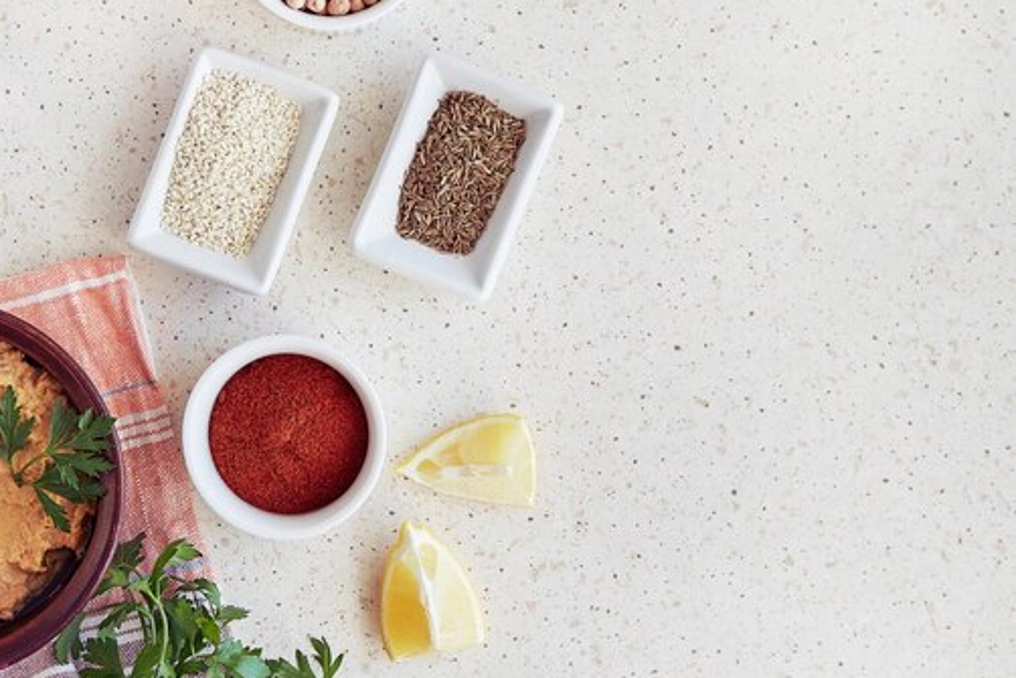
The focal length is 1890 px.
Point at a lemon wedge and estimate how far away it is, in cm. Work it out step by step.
Position in the image: (428, 598)
Edge pixels: (409, 521), (440, 650)
Span in pixels = √((440 − 409)² + (650 − 521)²) = 133 px
Real span ≈ 6.1 cm
Depth = focal length × real span ÷ span in pixels = 1890 × 6.1 ÷ 133 = 86.7 cm
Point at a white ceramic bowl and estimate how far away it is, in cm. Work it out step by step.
Position in the image: (399, 156)
Edge pixels: (413, 278), (498, 77)
Span in pixels = √((498 − 413)² + (278 − 77)²) = 218 px
Real span ≈ 9.8 cm
Depth = focal length × real span ÷ span in pixels = 1890 × 9.8 ÷ 218 = 85.0 cm
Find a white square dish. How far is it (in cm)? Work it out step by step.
Position in the image: (284, 201)
Edge pixels: (193, 272), (288, 73)
Span in pixels = √((288 − 193)² + (272 − 73)²) = 221 px
Real span ≈ 9.8 cm
Depth = focal length × real span ÷ span in pixels = 1890 × 9.8 ÷ 221 = 83.8 cm
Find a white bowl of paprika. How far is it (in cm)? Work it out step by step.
Position in the image: (284, 438)
Edge pixels: (215, 361), (355, 513)
Span in pixels = √((355 − 215)² + (513 − 361)²) = 207 px
Real span ≈ 9.2 cm
Depth = focal length × real span ÷ span in pixels = 1890 × 9.2 ÷ 207 = 84.0 cm
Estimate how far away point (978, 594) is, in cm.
88.8
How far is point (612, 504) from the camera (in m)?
0.88
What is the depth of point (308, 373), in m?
0.84
